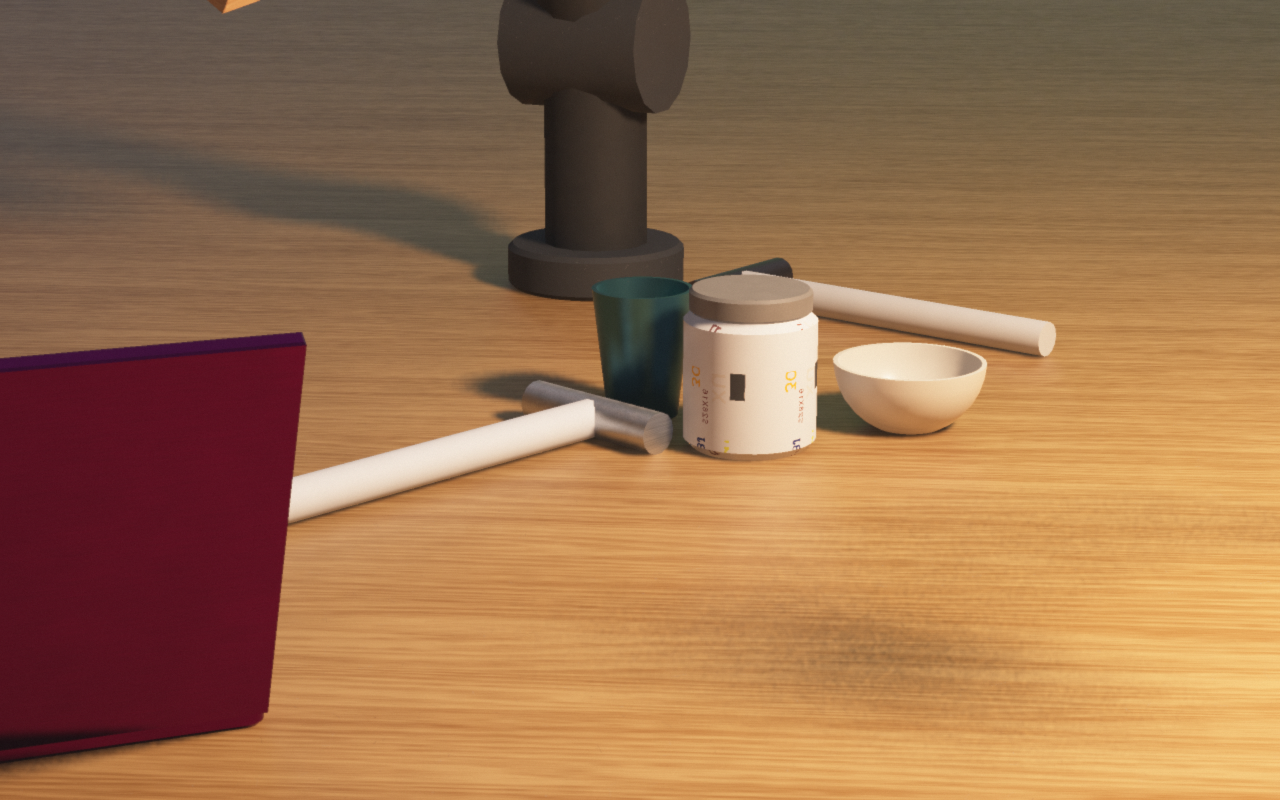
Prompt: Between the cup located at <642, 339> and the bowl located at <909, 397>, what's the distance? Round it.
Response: approx. 18 centimetres

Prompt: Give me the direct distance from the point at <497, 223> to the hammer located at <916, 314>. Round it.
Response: approx. 55 centimetres

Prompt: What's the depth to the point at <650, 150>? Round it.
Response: approx. 258 centimetres

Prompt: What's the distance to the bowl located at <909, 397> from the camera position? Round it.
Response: approx. 150 centimetres

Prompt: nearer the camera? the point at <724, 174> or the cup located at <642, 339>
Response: the cup located at <642, 339>

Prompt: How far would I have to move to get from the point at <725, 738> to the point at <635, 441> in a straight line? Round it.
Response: approx. 44 centimetres

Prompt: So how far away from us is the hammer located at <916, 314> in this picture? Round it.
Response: approx. 177 centimetres

